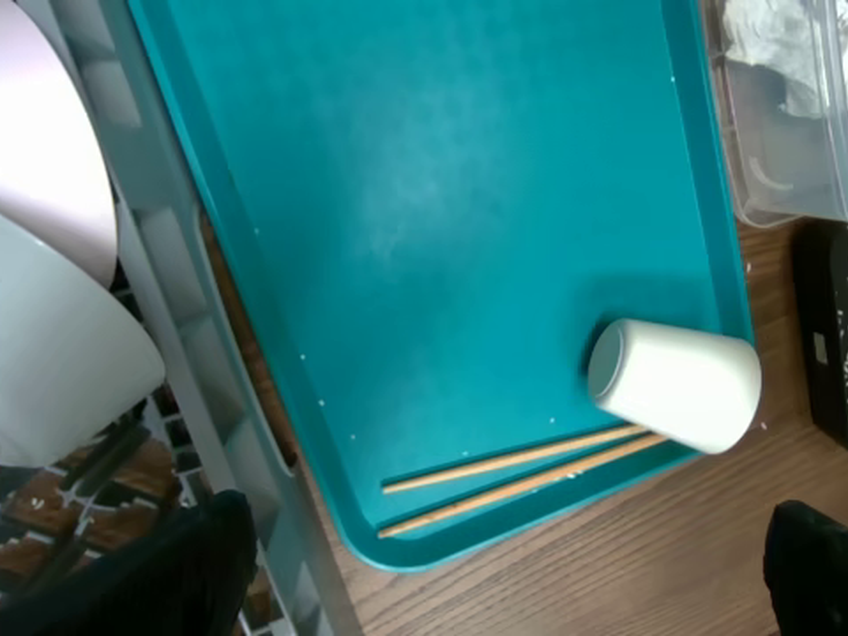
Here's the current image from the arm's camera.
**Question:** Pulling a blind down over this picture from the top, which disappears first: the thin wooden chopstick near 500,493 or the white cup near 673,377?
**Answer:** the white cup

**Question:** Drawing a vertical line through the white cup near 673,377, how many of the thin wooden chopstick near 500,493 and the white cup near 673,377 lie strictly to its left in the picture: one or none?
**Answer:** one

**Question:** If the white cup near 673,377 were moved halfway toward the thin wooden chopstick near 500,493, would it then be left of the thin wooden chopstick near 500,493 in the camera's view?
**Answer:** no

